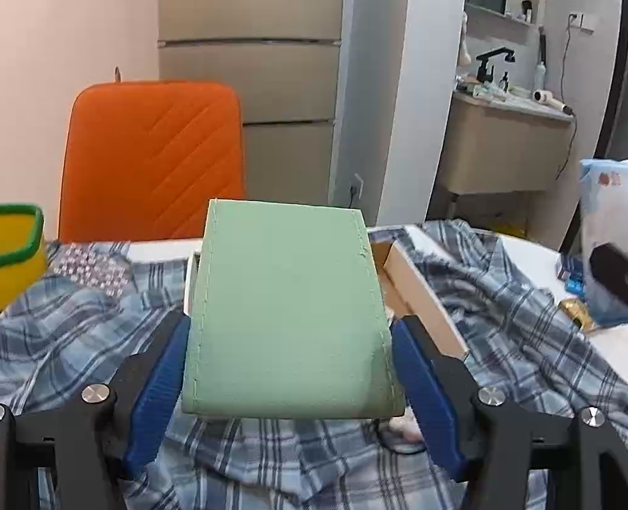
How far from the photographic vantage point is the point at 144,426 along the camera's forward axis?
0.235 ft

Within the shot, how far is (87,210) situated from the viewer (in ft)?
2.060

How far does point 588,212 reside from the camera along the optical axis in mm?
147

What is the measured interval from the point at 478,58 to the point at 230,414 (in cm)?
194.8

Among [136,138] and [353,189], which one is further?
[353,189]

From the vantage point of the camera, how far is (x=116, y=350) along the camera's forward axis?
11.66 inches

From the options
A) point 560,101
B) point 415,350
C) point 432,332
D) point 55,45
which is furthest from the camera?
point 560,101

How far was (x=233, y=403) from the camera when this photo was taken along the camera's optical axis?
10.1 centimetres

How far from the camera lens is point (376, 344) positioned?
0.121 m

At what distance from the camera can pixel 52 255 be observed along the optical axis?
0.395 meters

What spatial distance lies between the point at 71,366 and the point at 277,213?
236 millimetres

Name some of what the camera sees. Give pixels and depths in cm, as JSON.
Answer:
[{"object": "rumpled blue plaid shirt", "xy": [230, 494], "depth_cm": 22.9}, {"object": "pale green padded block", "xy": [289, 310], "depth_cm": 12.3}]

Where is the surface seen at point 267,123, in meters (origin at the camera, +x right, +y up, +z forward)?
(-0.131, 0.378, 1.036)

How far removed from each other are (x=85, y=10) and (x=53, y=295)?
1335 mm

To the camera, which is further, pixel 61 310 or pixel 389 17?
pixel 389 17

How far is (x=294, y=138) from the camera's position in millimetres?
1087

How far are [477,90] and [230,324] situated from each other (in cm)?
143.5

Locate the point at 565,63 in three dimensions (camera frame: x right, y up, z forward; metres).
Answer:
(1.398, 0.991, 1.524)
